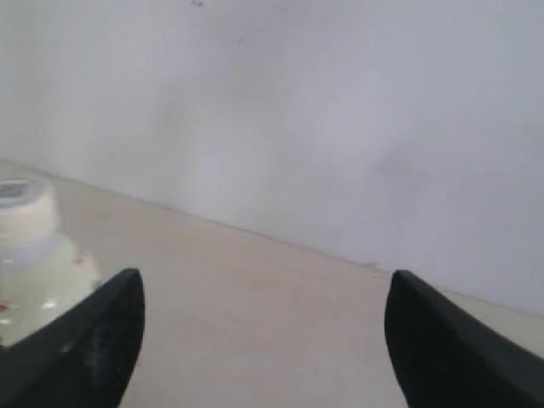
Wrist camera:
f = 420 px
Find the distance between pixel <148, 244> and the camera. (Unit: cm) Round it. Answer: 64cm from the camera.
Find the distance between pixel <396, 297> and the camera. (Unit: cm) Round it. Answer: 11cm from the camera.
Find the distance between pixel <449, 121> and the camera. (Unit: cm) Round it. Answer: 47cm from the camera.
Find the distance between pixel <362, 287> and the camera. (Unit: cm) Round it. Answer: 57cm from the camera.
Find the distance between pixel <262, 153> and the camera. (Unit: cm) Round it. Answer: 60cm from the camera.
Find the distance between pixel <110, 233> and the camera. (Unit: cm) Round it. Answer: 66cm from the camera.
